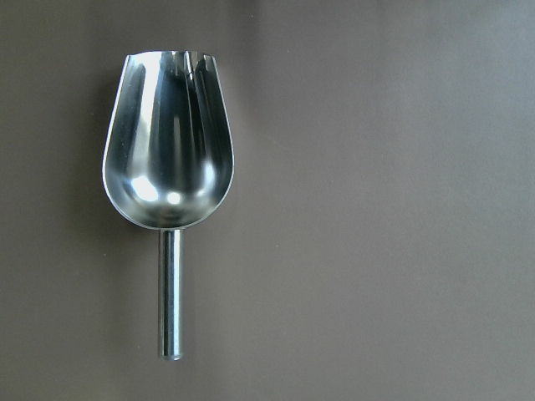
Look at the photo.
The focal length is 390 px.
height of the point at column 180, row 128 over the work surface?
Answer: 0.030 meters.
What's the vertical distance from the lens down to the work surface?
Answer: 0.322 meters.
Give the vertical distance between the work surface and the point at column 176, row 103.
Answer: 0.028 meters.
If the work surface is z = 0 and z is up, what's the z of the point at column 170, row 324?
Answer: 0.047 meters.
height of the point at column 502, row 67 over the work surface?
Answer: 0.000 meters.
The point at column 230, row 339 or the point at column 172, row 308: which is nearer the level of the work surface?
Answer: The point at column 230, row 339.
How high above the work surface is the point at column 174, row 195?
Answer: 0.036 meters.
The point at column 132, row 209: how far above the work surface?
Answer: 0.046 meters.
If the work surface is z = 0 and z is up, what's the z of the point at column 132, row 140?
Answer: 0.034 meters.
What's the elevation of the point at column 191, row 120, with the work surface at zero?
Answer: 0.029 meters.
